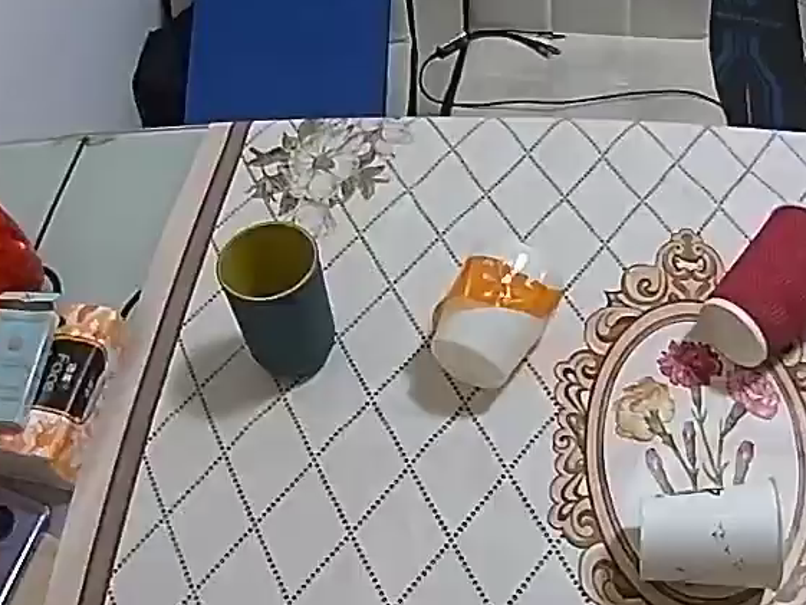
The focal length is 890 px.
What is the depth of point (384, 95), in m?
1.181
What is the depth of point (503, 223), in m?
0.722
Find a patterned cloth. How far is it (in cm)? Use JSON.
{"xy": [405, 562], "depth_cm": 56.5}
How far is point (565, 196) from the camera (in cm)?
73.8
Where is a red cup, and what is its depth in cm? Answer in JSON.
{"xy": [782, 282], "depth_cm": 59.8}
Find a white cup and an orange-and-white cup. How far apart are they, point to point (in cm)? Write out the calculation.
White cup: pixel (710, 536), depth: about 50.4 cm
Orange-and-white cup: pixel (494, 321), depth: about 59.3 cm
Difference in the image plane: about 18.2 cm
Depth difference = 59.3 - 50.4 = 8.9 cm
Total distance = sqrt(difference in the image plane^2 + depth difference^2) = sqrt(18.2^2 + 8.9^2) = 20.3 cm
